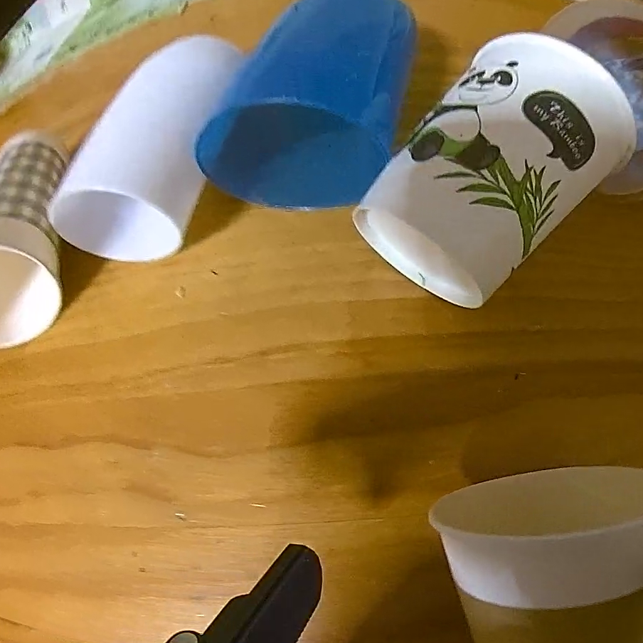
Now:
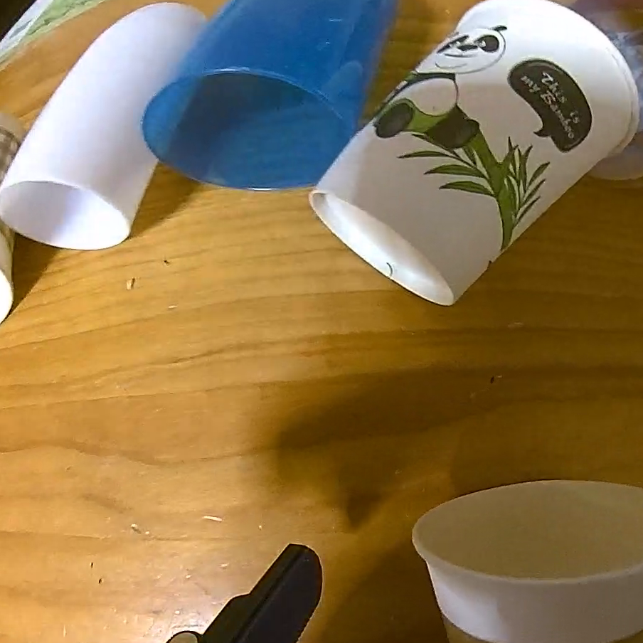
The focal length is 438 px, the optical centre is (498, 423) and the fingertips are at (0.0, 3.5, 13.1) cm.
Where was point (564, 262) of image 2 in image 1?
[576, 271]
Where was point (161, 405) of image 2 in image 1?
[208, 402]
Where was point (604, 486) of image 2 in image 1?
[614, 469]
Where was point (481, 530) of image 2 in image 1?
[497, 507]
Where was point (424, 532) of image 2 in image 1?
[441, 510]
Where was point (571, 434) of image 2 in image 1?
[588, 426]
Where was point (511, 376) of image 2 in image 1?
[534, 373]
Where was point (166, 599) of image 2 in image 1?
[208, 585]
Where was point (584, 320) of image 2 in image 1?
[597, 322]
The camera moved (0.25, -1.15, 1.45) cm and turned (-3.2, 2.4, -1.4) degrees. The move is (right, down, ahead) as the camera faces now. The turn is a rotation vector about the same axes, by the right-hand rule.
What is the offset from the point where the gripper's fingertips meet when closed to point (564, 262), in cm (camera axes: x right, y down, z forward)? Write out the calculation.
Same point in image 1: (576, 271)
Lens distortion: small
With the camera's turn undone = (576, 271) rotated by (3.2, -2.4, 1.4) degrees = (563, 246)
Shift in y = 246 - 262 = -16 px
Pixels from centre = 246 - 423 = -177 px
Depth = (focal length × move down - pixels from centre × move ahead) / shift = (438 × (-1.15) - (-177) × 1.45) / (-16) = (-503.7 - (-256.65)) / (-16) = -247.05 / (-16) = 15.4 cm
Right of the camera ≈ 2.4 cm
Down from the camera ≈ -6.0 cm
From the fingertips = (right, down, depth) - fingertips = (2.4, -6.0, 15.4) - (0.0, 3.5, 13.1) = (2.4, -9.5, 2.3) cm
Between the fingers? no
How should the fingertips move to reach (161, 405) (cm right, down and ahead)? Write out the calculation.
Same point in image 1: (208, 402)
Lens distortion: large, but it has little effect on this depth
With the camera's turn undone = (208, 402) rotated by (3.2, -2.4, 1.4) degrees = (180, 369)
Shift in y = 369 - 405 = -36 px
Pixels from centre = 369 - 423 = -54 px
Depth = (focal length × move down - pixels from centre × move ahead) / shift = (438 × (-1.15) - (-54) × 1.45) / (-36) = (-503.7 - (-78.3)) / (-36) = -425.4 / (-36) = 11.8 cm
Right of the camera ≈ -11.6 cm
Down from the camera ≈ -0.6 cm
From the fingertips = (right, down, depth) - fingertips = (-11.6, -0.6, 11.8) - (0.0, 3.5, 13.1) = (-11.6, -4.1, -1.3) cm
Between the fingers? no
